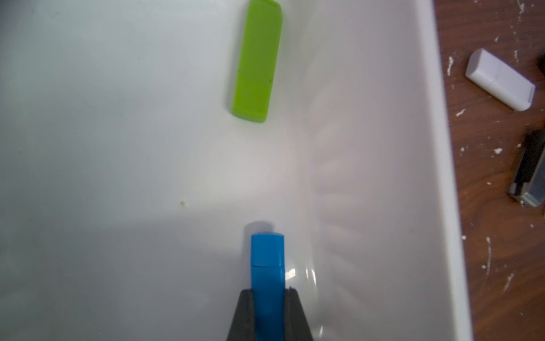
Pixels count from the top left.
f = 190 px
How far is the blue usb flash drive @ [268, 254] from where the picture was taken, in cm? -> Around 9.2 cm.
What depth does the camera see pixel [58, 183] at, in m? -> Looks like 0.085 m.
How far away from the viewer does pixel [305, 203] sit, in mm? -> Depth: 110 mm.
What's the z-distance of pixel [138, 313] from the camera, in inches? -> It's 3.6 in away.
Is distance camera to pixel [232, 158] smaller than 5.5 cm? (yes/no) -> No.
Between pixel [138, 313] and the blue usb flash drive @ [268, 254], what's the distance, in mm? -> Around 68 mm.
